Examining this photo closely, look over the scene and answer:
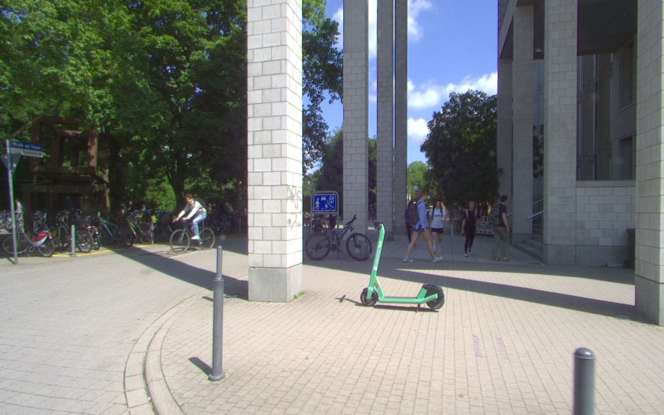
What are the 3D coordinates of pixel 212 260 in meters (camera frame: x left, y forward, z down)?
(3.24, 10.76, 1.37)

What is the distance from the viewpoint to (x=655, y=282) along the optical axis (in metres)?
4.70

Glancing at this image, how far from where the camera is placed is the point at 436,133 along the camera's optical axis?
75.0 ft

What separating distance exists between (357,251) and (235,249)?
4.37 metres

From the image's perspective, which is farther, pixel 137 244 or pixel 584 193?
pixel 137 244

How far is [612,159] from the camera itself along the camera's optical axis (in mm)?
21199

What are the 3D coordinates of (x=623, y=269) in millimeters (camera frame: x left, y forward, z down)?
(-6891, 9089, 1403)

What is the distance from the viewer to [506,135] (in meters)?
20.1

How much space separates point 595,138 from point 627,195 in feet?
57.1

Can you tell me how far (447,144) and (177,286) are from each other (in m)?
18.3

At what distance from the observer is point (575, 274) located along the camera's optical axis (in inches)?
320

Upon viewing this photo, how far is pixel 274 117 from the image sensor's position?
5.97m

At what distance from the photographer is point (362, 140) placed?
11214 mm

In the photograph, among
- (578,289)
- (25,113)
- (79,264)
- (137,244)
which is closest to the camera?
(578,289)

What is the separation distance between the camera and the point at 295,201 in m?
6.13

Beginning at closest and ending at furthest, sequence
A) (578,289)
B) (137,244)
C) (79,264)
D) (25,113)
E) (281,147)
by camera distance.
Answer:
1. (281,147)
2. (578,289)
3. (79,264)
4. (137,244)
5. (25,113)

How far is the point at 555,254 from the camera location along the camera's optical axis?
32.1 feet

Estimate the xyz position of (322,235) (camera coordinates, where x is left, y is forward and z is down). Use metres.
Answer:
(0.48, 20.70, 1.43)

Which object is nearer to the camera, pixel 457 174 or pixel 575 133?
pixel 575 133

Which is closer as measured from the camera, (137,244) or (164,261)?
(164,261)

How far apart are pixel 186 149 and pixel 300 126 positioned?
478 inches

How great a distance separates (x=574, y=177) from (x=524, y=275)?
3.60 meters

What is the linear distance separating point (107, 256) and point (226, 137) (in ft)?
29.8
